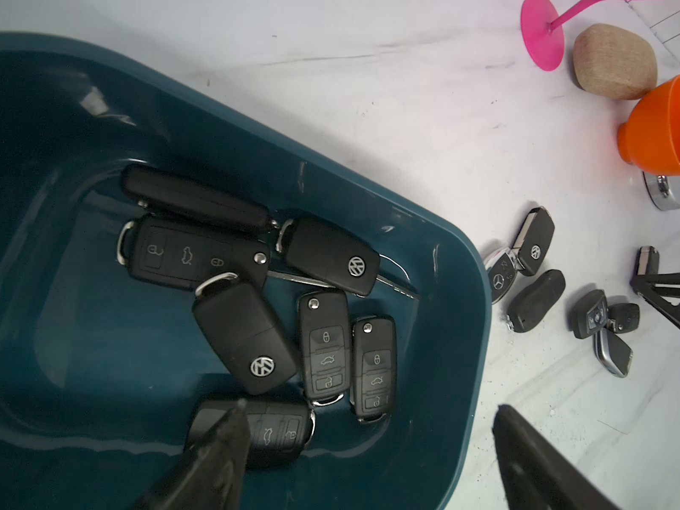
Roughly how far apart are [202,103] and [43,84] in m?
0.049

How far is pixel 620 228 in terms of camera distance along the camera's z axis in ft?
1.148

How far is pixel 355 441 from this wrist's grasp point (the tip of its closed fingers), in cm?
12.1

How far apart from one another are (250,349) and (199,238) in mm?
58

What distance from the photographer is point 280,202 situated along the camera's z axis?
0.174m

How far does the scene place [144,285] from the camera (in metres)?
0.156

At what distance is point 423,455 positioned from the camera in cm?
17.4

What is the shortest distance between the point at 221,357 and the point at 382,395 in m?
0.104

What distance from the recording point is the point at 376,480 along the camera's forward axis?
175mm

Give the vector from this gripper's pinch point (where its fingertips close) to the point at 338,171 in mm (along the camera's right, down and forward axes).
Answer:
(-9, -86, 34)

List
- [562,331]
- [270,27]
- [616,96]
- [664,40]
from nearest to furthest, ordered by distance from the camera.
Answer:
[270,27], [562,331], [616,96], [664,40]

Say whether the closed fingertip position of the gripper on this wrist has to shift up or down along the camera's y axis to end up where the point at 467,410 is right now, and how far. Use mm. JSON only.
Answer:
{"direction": "down", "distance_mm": 35}

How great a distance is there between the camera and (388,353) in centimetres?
19.0

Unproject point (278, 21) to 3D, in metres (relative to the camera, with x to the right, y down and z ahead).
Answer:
(-0.037, -0.137, 0.184)

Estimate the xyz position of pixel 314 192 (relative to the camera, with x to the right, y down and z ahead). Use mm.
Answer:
(-12, -31, 153)

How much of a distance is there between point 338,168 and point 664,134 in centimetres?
41.5

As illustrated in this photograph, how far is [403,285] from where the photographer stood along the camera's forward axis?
21.1 cm

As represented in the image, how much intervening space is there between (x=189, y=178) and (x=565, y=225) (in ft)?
1.184

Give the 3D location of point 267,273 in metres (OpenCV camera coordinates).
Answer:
(-0.039, 0.010, 0.164)

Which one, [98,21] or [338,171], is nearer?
[338,171]

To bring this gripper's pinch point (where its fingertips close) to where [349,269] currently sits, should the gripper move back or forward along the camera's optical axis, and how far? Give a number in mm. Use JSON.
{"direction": "forward", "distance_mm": 84}

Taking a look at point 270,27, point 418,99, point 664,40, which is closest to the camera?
point 270,27

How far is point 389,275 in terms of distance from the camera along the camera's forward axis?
0.208 m

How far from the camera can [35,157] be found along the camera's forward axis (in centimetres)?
13.0

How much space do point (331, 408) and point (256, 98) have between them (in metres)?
0.190

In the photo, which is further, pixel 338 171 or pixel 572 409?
pixel 572 409

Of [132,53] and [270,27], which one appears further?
[270,27]
